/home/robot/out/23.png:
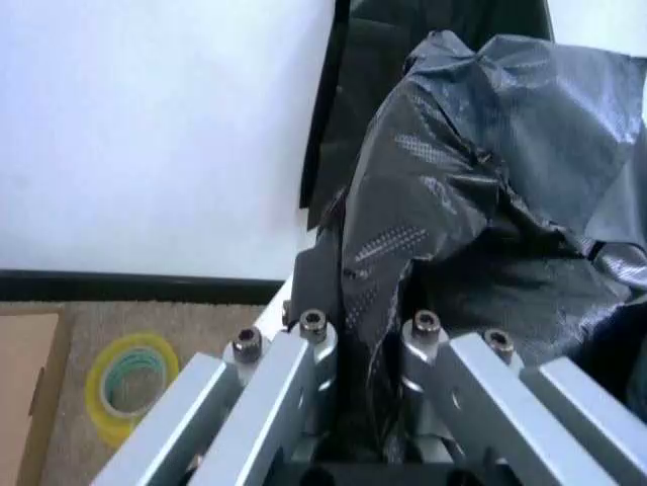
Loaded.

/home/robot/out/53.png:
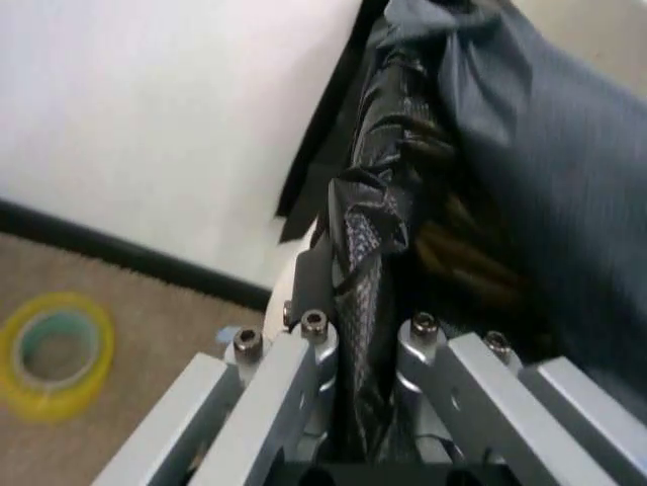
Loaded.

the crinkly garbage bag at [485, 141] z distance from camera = 4.3 inches.
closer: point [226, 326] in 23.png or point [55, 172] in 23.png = Point [55, 172] in 23.png.
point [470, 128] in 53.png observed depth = 4.4 inches.
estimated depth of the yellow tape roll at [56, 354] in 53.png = 17.5 inches.
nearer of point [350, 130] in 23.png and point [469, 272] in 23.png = Point [469, 272] in 23.png.
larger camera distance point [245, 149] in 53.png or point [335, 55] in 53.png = Point [245, 149] in 53.png.
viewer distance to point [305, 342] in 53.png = 3.2 inches.
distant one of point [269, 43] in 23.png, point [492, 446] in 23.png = Point [269, 43] in 23.png.
